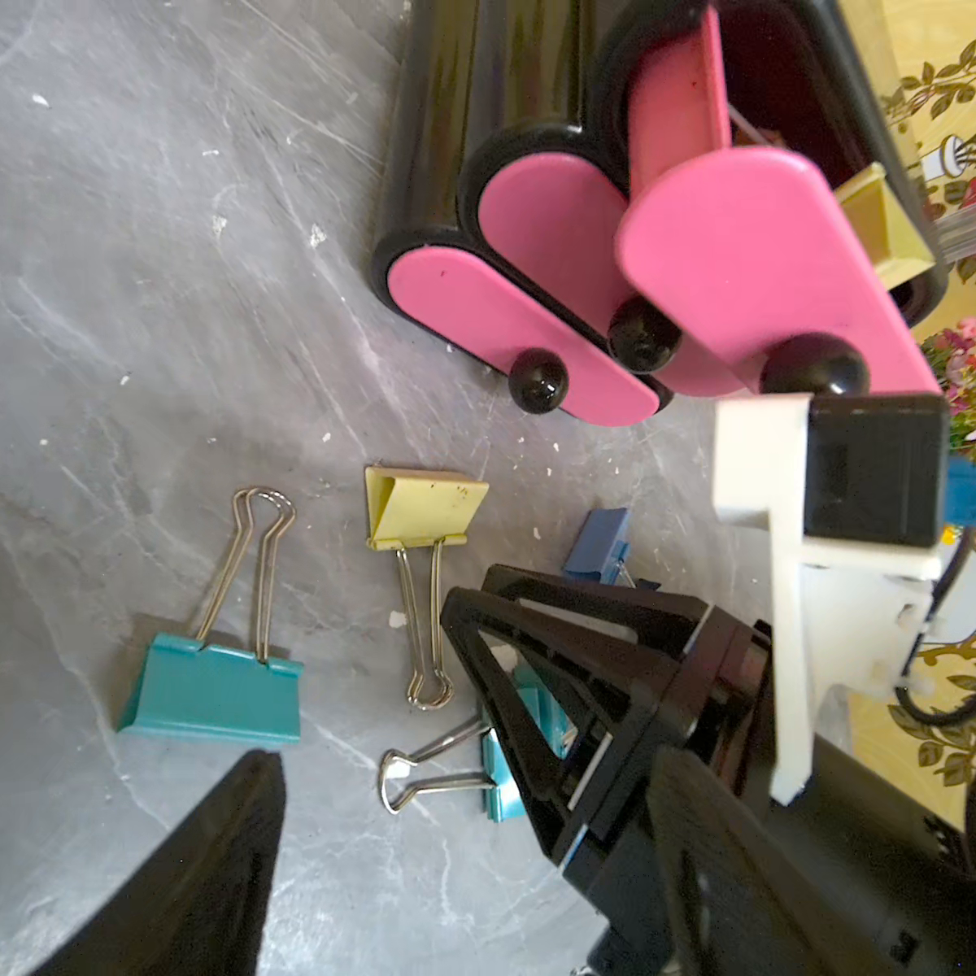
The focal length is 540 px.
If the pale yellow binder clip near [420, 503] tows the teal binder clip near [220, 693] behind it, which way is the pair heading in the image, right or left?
right
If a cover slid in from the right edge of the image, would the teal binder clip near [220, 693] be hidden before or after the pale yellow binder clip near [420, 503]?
after
